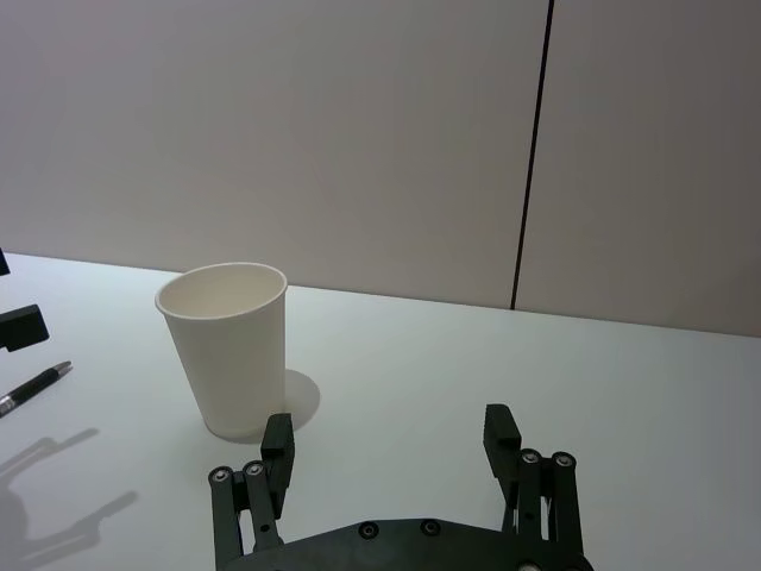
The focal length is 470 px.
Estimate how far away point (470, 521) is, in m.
0.281
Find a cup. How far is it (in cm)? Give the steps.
Pixel: (233, 342)
Endpoints: (184, 367), (283, 326)
Apparent size = √((283 − 184)² + (367 − 326)²) = 107 px
Actual size ≈ 7.1 cm
Depth = focal length × actual size / apparent size = 470 × 7.1 / 107 = 31.2 cm
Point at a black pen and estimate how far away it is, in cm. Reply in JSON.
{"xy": [32, 387], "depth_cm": 38.9}
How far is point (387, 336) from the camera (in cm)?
46.3
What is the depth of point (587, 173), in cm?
42.2
